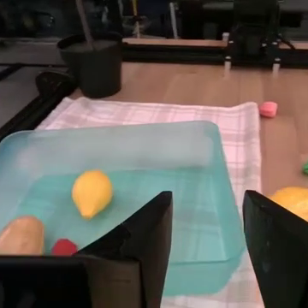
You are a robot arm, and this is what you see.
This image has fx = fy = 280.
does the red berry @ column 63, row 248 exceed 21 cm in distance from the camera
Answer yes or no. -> yes
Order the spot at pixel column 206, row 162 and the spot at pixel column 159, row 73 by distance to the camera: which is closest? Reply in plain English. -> The spot at pixel column 206, row 162 is the nearer one.
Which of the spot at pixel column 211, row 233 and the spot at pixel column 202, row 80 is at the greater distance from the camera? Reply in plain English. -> The spot at pixel column 202, row 80, I'd say.
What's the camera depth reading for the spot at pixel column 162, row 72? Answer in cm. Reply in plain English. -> It's 62.4 cm away.
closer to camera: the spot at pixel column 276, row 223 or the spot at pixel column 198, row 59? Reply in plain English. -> The spot at pixel column 276, row 223 is nearer.
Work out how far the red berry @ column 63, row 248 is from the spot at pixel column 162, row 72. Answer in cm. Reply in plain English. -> Looks like 46.0 cm.
